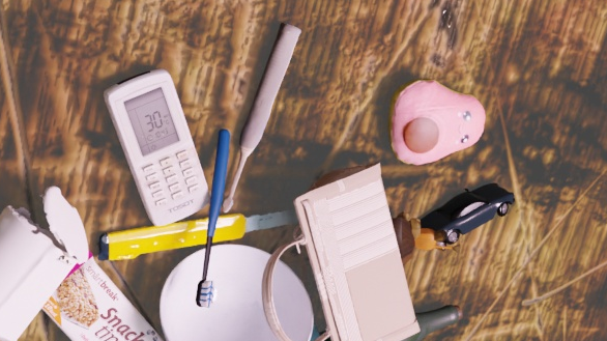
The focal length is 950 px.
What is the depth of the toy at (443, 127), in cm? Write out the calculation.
Edges: (390, 122), (485, 122)
Physical size parallel to the image plane ≈ 9.8 cm
Size in pixels = 485 - 390 = 95 px
Distance from the camera = focal length · physical size / size in pixels = 950 · 9.8 / 95 = 98.0 cm
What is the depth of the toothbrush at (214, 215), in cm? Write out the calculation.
Edges: (224, 129), (203, 307)
Physical size parallel to the image plane ≈ 16.5 cm
Size in pixels = √((224 - 203)² + (307 - 129)²) = 179 px
Distance from the camera = focal length · physical size / size in pixels = 950 · 16.5 / 179 = 87.6 cm
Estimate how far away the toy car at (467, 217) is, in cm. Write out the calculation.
Edges: (433, 237), (512, 193)
Physical size parallel to the image plane ≈ 9.8 cm
Size in pixels = √((512 - 433)² + (237 - 193)²) = 90 px
Distance from the camera = focal length · physical size / size in pixels = 950 · 9.8 / 90 = 103.4 cm
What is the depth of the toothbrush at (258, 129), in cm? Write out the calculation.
Edges: (292, 25), (224, 212)
Physical size parallel to the image plane ≈ 18.7 cm
Size in pixels = √((292 - 224)² + (212 - 25)²) = 199 px
Distance from the camera = focal length · physical size / size in pixels = 950 · 18.7 / 199 = 89.3 cm
